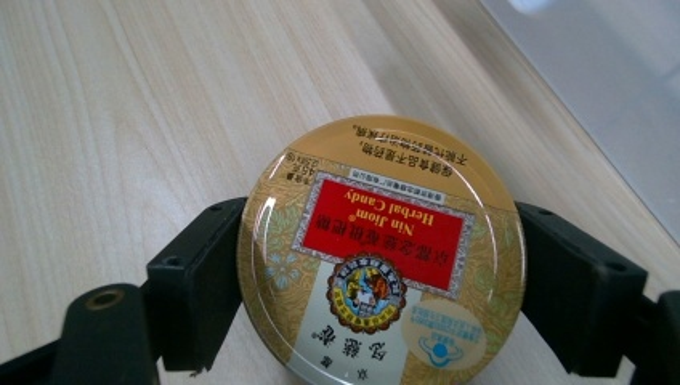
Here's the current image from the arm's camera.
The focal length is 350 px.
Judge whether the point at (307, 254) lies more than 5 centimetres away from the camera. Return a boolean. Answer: True
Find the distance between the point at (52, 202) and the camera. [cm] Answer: 13 centimetres.
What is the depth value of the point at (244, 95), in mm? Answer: 146 millimetres.
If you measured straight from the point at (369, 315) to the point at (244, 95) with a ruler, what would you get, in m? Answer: 0.11 metres.
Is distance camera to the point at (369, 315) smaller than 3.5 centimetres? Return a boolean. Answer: False
